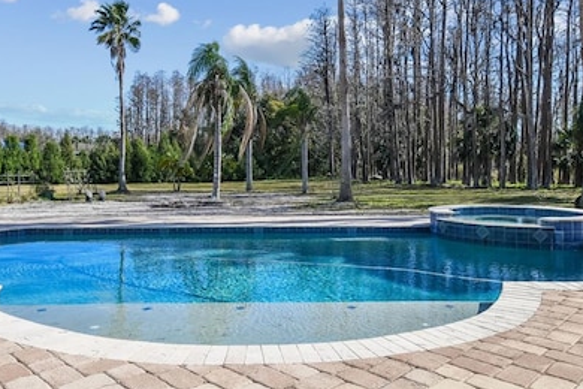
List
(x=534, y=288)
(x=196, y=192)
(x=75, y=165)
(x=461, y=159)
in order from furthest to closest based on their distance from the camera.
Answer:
(x=75, y=165) → (x=461, y=159) → (x=196, y=192) → (x=534, y=288)

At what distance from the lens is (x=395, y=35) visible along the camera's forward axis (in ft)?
99.7

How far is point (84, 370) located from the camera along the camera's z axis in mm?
3092

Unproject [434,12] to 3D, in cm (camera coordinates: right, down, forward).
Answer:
(754, -963, 2715)

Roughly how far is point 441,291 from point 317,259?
249 cm

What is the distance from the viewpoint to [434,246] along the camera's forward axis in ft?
30.7

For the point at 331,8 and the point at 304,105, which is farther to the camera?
the point at 331,8

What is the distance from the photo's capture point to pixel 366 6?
31.1 m

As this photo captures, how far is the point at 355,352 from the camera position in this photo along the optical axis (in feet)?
11.3

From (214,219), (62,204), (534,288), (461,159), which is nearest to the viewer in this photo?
(534,288)

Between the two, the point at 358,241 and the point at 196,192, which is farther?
the point at 196,192

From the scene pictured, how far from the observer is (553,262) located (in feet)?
26.1

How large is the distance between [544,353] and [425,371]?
2.91ft

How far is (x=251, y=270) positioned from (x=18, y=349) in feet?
14.6

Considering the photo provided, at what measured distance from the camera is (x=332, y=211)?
1378 centimetres

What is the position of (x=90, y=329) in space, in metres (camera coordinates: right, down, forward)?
(-1.80, 1.20, 4.65)

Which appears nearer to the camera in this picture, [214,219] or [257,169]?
[214,219]

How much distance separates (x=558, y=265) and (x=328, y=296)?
12.5 feet

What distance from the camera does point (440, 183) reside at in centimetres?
2669

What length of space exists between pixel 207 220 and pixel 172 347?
324 inches

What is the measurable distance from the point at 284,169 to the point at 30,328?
3231cm

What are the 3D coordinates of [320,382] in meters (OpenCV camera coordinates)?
(0.16, 1.04, 2.95)

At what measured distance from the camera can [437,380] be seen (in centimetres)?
299
